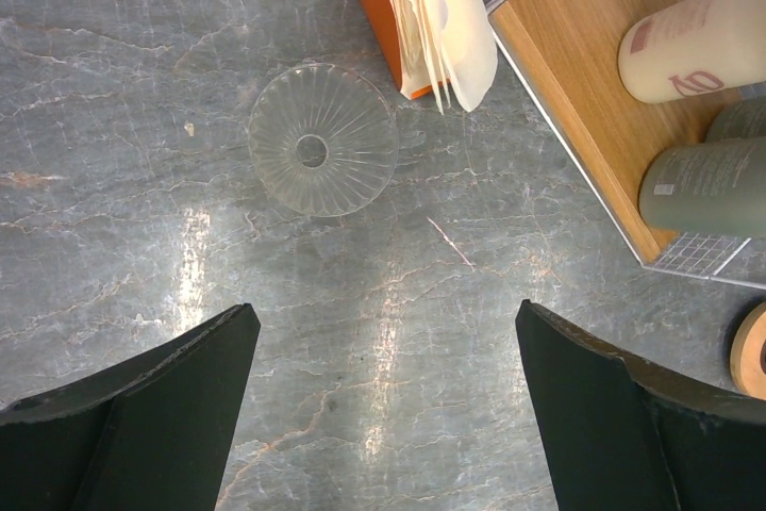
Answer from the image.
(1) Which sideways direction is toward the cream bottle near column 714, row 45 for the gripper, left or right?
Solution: right
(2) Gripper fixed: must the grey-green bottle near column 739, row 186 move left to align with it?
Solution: yes
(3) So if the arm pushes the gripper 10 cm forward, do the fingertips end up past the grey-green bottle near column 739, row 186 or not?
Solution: no
